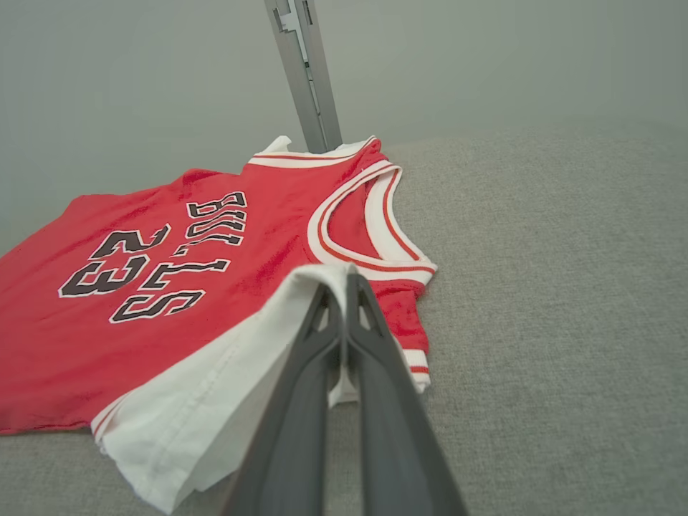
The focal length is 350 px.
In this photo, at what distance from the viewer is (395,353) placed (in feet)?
0.25

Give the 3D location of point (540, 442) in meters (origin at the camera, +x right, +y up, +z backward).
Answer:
(0.080, -0.075, -0.144)

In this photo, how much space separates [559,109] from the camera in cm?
62.0

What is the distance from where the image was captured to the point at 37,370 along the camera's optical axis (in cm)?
21.7

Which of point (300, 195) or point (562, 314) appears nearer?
point (562, 314)

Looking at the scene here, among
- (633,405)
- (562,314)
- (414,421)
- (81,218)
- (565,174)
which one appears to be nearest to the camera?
(414,421)

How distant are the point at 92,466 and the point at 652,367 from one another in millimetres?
269

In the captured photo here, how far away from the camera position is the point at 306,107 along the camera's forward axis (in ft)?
2.14

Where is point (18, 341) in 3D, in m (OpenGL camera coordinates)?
(-0.237, -0.061, -0.241)

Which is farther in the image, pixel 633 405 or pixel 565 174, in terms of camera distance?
pixel 565 174

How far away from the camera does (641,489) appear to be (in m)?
0.13

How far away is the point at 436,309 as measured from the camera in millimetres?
199

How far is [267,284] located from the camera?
0.762 ft

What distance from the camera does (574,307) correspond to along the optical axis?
7.30 inches

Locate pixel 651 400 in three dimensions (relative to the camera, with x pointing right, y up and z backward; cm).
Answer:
(12.9, -6.0, -14.7)

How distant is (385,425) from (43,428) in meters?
0.22

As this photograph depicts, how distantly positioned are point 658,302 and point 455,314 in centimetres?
10.1

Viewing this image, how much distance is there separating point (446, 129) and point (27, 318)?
0.66 m

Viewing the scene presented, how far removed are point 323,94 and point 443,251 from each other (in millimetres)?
509

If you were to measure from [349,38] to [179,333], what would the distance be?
0.56 metres

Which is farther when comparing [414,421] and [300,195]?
[300,195]

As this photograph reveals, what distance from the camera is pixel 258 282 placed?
234mm

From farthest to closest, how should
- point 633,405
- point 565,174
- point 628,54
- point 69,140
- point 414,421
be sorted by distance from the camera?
point 69,140 → point 628,54 → point 565,174 → point 633,405 → point 414,421
